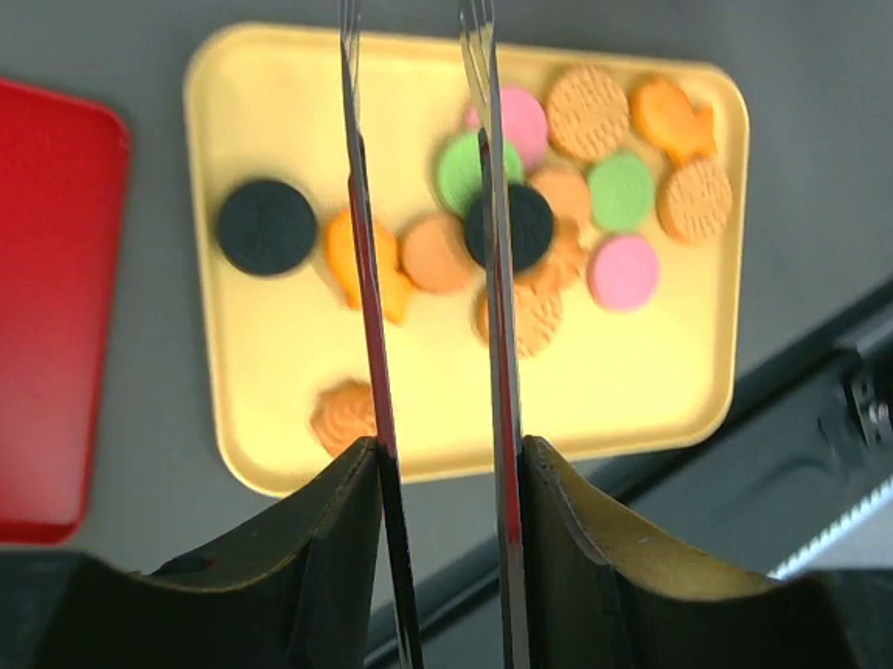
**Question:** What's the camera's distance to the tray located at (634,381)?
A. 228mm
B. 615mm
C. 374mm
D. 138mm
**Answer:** C

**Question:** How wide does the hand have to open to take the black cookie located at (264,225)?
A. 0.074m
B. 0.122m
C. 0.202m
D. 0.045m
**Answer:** D

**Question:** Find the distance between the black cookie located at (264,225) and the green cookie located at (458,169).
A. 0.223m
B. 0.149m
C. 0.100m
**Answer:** C

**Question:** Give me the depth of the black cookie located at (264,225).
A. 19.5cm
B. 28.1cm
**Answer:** B

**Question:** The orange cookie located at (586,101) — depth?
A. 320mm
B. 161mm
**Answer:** A

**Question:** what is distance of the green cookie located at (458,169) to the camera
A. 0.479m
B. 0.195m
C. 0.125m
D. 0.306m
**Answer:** D

